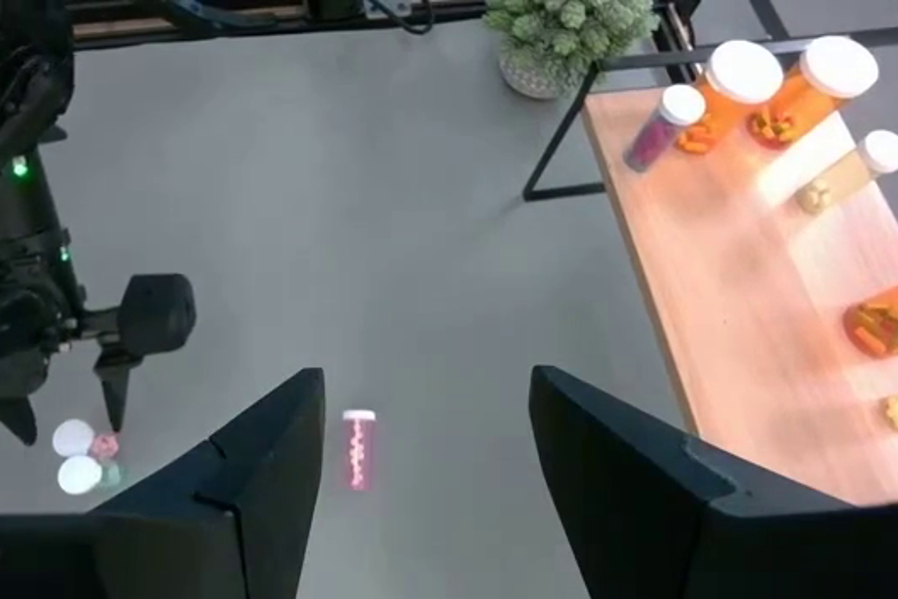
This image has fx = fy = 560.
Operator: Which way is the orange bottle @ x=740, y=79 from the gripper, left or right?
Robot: Hmm, right.
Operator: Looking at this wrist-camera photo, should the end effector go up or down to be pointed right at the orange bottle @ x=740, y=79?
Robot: Up, as the camera sees it.
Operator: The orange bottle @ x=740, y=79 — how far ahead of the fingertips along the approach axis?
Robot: About 10.8 in, forward only.
